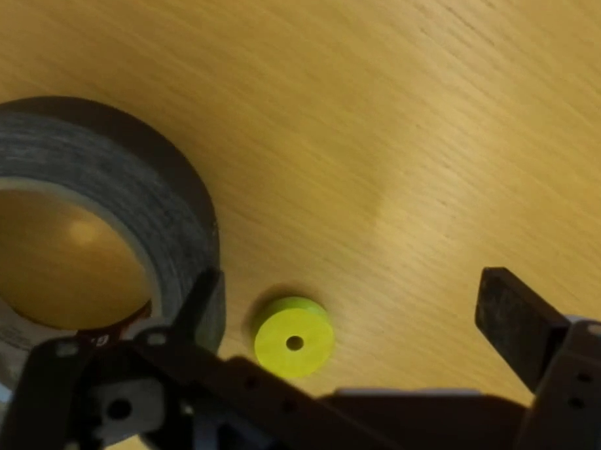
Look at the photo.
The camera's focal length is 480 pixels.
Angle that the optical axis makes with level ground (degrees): 67°
